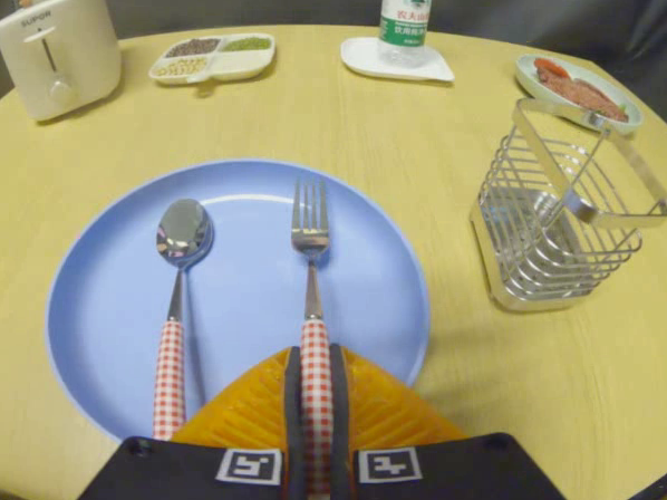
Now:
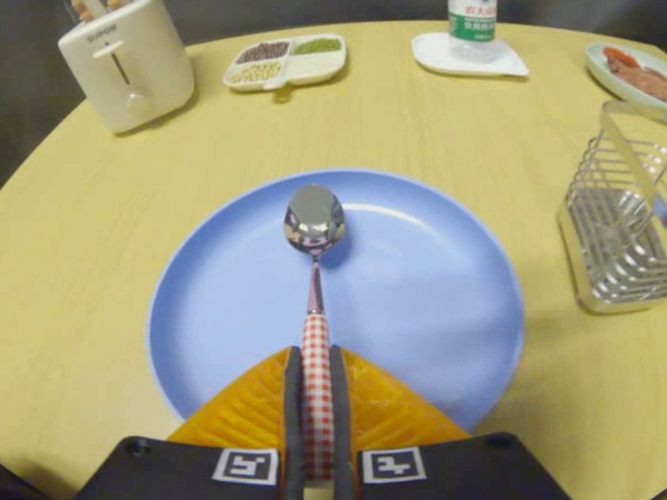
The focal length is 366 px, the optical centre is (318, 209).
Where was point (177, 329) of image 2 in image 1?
[78, 317]
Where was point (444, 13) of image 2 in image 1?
[377, 18]
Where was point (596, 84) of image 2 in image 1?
[522, 92]
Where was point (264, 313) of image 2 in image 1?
[164, 303]
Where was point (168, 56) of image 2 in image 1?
[98, 45]
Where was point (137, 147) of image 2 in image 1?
[57, 136]
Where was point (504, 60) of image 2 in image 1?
[431, 66]
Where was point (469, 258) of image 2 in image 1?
[378, 253]
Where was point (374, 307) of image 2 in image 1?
[275, 299]
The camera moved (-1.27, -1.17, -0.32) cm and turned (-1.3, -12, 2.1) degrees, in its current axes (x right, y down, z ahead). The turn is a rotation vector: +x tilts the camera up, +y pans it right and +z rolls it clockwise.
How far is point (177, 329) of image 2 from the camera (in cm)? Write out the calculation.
Same point in image 1: (78, 317)
Lens distortion: too large to triangulate
Depth ~ 20.3 cm
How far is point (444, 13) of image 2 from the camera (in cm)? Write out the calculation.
Same point in image 1: (377, 18)
Lens distortion: too large to triangulate
Depth ~ 56.3 cm
